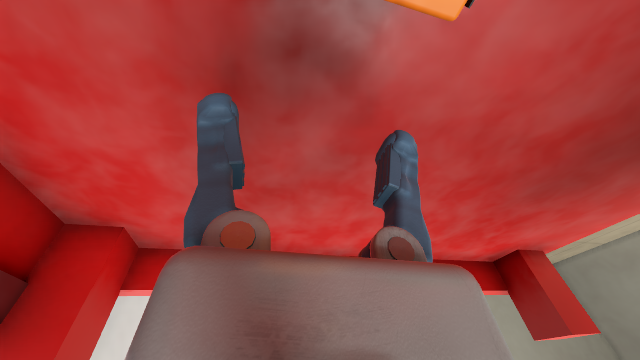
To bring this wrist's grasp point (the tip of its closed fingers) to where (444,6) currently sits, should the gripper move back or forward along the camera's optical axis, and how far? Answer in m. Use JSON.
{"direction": "back", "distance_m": 0.047}

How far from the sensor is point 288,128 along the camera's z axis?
0.17 metres

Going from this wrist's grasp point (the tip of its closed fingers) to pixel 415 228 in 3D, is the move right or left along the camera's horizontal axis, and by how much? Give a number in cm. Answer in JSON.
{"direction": "right", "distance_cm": 3.8}

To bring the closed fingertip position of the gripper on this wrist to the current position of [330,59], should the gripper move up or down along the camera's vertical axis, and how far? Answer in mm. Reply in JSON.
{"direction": "up", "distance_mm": 45}

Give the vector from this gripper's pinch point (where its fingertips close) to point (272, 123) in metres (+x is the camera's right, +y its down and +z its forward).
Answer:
(-0.031, -0.015, 0.047)

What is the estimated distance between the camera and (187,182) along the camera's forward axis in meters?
0.21

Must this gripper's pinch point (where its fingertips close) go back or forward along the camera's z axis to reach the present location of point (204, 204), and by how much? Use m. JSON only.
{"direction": "back", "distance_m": 0.050}

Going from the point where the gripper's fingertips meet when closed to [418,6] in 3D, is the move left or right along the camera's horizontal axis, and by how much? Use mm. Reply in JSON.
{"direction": "right", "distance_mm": 34}

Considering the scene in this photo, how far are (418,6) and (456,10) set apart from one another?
0.01m

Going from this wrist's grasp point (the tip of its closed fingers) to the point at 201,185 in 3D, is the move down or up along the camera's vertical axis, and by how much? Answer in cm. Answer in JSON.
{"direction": "down", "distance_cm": 2.7}

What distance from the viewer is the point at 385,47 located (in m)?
0.13

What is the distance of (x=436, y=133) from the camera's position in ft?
0.61

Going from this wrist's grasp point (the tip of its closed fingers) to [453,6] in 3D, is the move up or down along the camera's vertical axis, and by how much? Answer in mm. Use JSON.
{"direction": "up", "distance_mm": 29}

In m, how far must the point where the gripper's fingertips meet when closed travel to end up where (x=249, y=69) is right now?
0.06

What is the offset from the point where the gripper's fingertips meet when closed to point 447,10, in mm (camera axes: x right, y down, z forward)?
(44, -28, -46)

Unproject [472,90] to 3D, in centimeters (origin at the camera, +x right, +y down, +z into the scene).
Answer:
(10.3, -6.1, 15.9)

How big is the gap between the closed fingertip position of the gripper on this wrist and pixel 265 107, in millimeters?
55

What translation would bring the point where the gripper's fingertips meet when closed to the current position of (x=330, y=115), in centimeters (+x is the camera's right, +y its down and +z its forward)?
(1.1, -2.0, 4.6)
